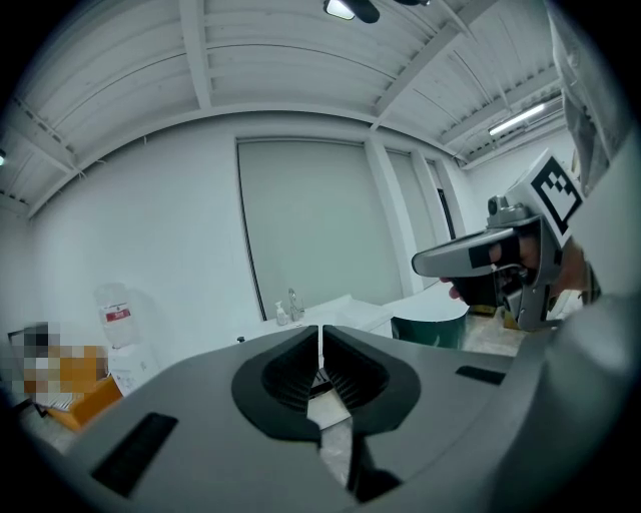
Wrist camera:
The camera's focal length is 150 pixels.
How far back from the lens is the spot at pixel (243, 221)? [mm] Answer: 1186 mm
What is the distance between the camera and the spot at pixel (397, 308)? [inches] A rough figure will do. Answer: 49 in
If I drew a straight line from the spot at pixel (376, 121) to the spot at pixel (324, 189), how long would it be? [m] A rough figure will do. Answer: 1.18 m
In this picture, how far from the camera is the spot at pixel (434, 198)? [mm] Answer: 1932 mm
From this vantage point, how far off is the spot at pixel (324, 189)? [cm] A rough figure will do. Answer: 147 cm
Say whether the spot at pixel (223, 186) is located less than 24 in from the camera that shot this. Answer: No
